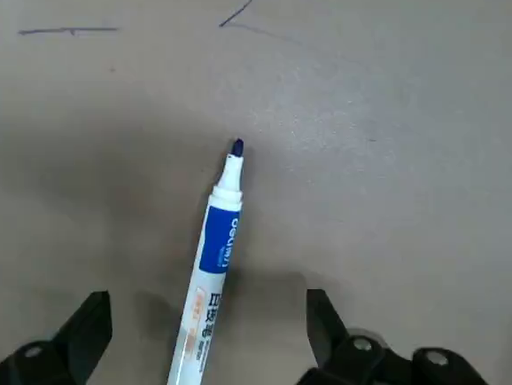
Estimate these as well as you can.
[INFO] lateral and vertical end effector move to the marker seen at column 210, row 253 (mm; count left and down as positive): [0, -21]
